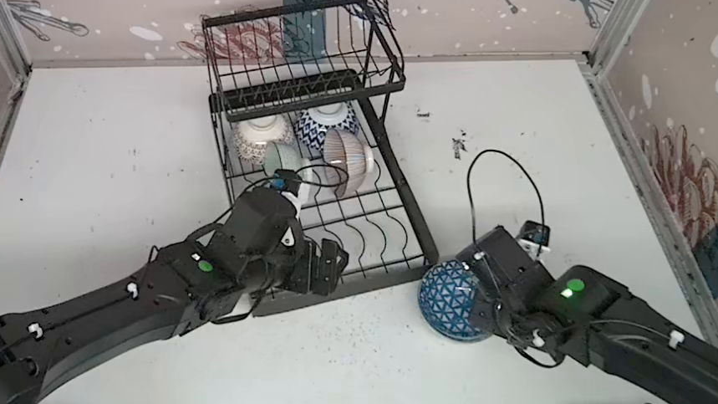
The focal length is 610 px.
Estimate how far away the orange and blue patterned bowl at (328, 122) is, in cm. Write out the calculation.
Edges: (300, 136), (356, 108)
True size ≈ 10.9 cm
Apparent size = √((356 - 300)² + (136 - 108)²) = 63 px
Depth = focal length · true size / apparent size = 610 · 10.9 / 63 = 105.5 cm
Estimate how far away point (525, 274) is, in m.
0.64
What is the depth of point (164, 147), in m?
1.11
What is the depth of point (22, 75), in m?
1.26
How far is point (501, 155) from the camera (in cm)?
71.3
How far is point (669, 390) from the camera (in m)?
0.51
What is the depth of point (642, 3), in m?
1.14
